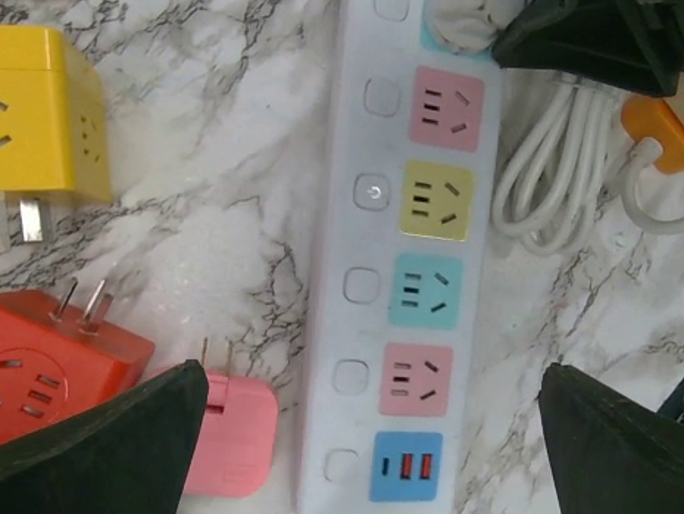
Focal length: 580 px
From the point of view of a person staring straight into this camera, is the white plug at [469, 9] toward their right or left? Left.
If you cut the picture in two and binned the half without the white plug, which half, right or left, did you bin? Left.
